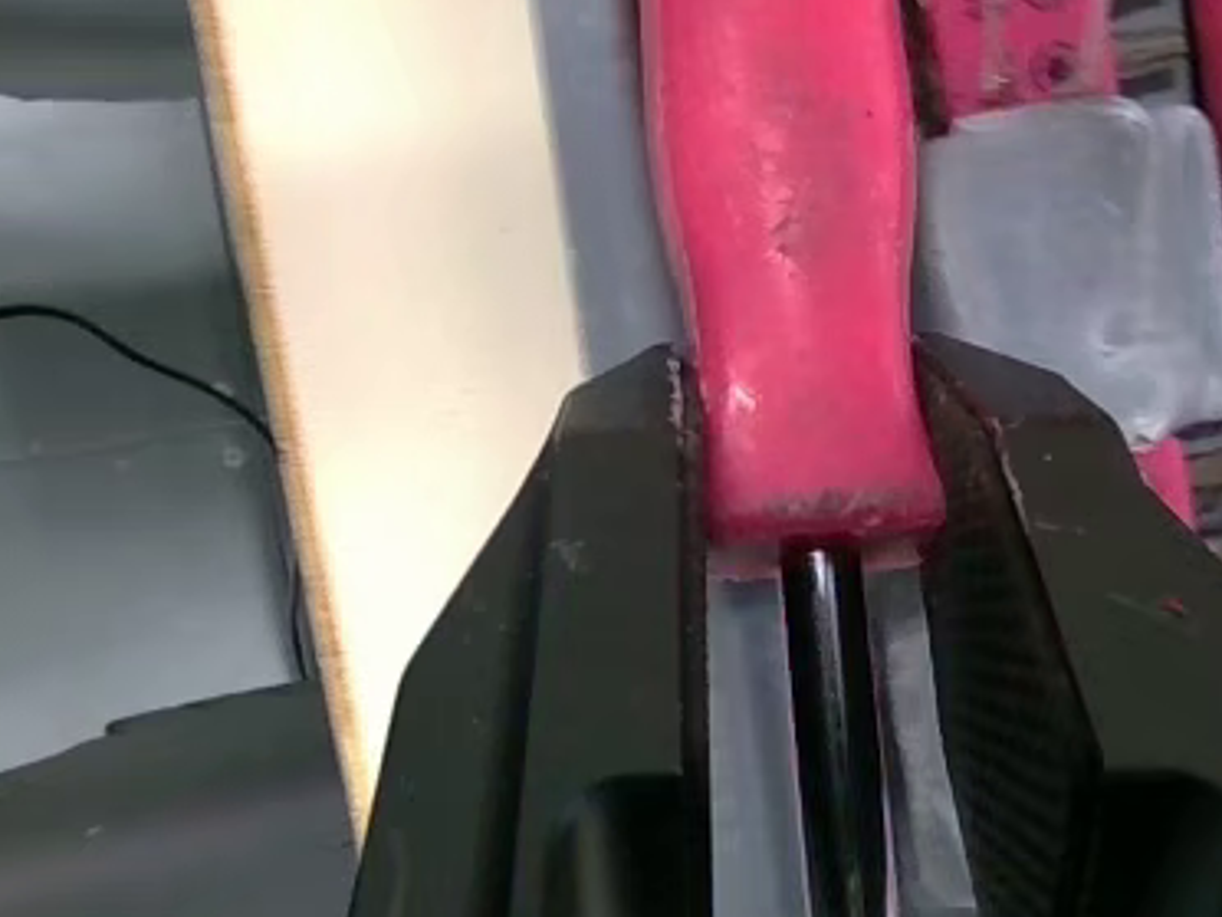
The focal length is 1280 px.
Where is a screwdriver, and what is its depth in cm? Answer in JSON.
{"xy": [783, 129], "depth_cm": 9.6}
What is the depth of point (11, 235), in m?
0.791
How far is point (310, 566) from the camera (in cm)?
13.4
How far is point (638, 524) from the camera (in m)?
0.071
